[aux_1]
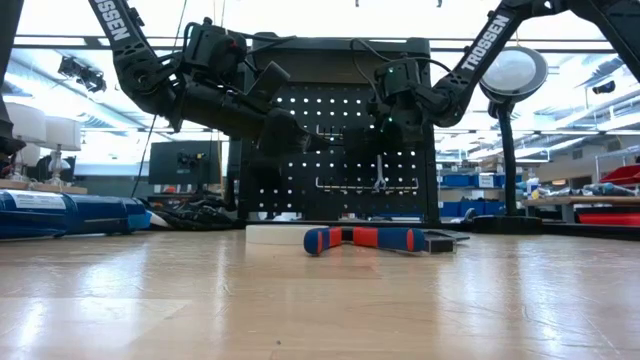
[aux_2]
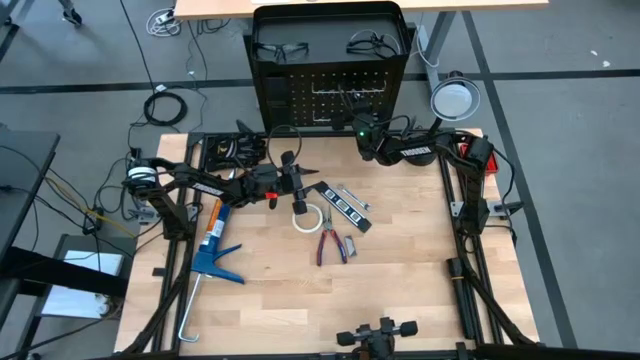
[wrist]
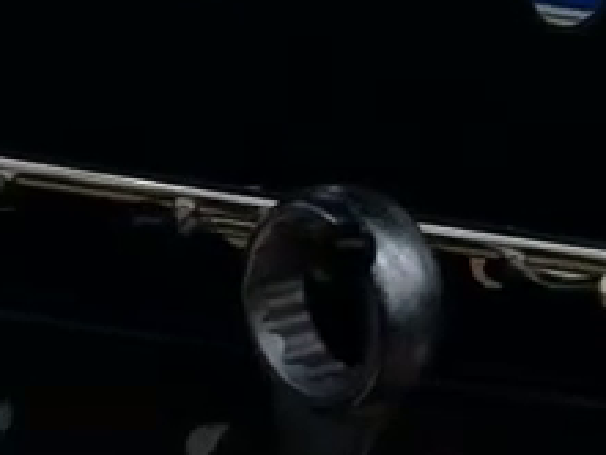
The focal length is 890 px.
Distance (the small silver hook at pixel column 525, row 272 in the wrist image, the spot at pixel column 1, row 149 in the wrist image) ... 73 mm
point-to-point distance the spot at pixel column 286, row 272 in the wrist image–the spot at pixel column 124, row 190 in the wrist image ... 26 mm
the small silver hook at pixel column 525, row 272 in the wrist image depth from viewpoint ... 125 mm
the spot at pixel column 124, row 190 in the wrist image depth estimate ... 120 mm
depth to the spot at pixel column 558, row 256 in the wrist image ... 125 mm
